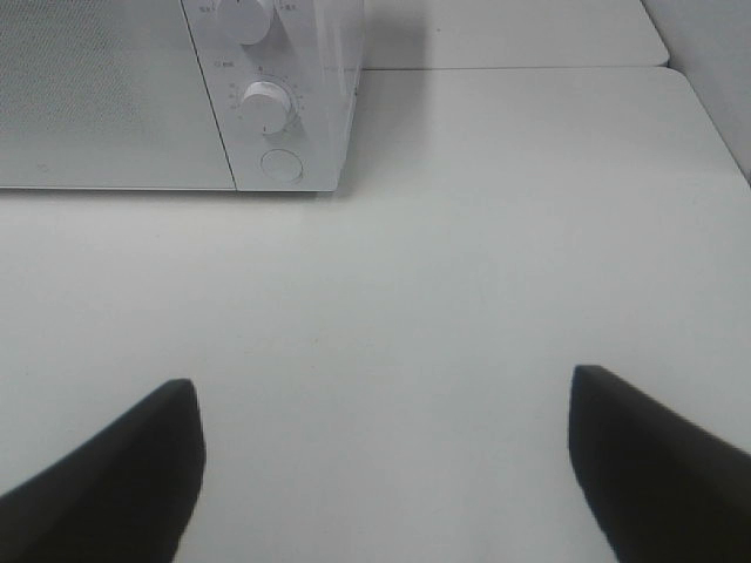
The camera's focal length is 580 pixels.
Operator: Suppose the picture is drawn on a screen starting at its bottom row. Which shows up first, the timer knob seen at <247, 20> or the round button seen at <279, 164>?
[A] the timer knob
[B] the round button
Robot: [B]
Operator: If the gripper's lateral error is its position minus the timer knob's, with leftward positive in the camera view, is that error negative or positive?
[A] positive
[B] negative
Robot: [B]
